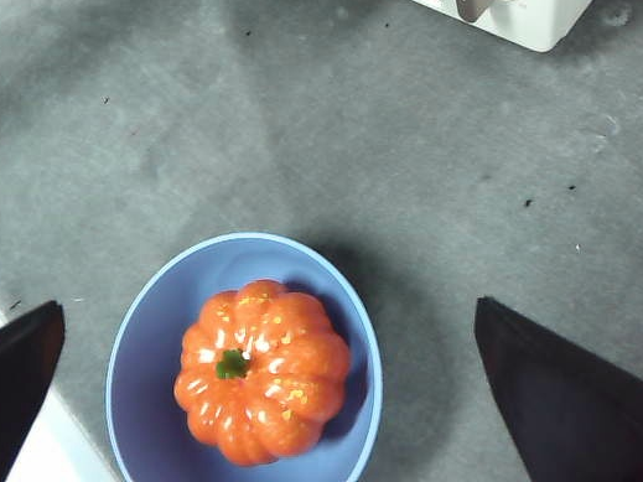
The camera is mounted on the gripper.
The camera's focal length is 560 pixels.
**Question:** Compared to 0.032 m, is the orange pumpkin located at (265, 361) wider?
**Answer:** Yes

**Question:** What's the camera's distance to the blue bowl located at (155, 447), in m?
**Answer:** 0.271 m

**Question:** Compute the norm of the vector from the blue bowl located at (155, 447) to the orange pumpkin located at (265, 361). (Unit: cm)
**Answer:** 7.8 cm

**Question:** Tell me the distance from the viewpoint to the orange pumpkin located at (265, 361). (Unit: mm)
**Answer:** 244 mm

